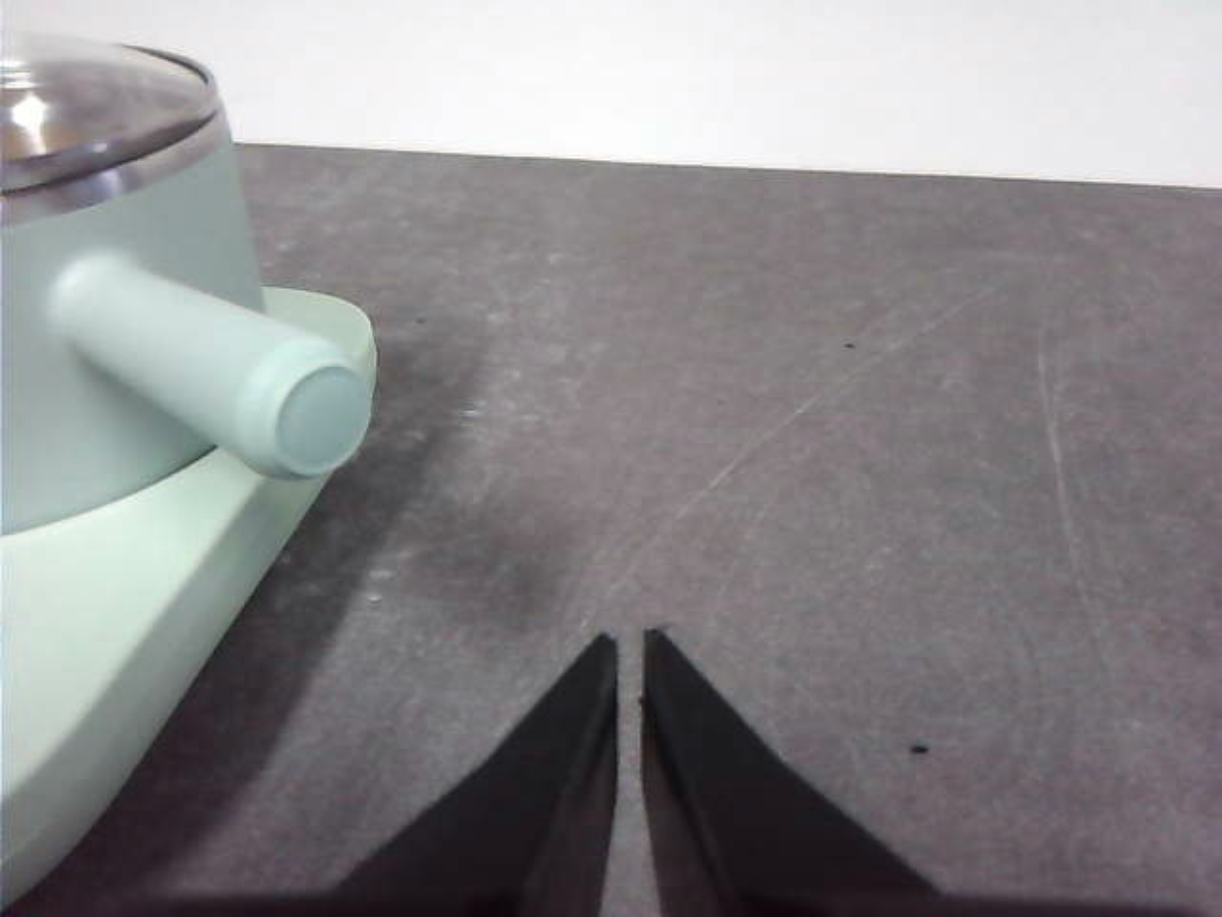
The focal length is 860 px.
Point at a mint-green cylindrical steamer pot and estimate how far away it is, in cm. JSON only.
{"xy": [146, 358], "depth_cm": 19.6}
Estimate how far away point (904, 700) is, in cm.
25.9
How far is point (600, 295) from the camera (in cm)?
48.3
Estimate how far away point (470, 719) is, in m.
0.250
